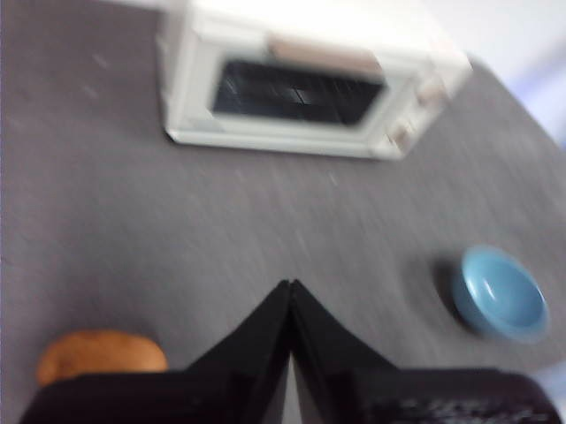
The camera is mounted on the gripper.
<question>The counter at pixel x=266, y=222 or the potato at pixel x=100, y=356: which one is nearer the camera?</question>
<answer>the potato</answer>
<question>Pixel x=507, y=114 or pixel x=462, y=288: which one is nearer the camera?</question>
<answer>pixel x=462, y=288</answer>
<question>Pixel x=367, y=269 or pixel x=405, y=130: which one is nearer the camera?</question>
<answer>pixel x=367, y=269</answer>
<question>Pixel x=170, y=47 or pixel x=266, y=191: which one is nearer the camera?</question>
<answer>pixel x=170, y=47</answer>
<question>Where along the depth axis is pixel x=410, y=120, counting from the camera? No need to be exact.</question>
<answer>59 cm</answer>
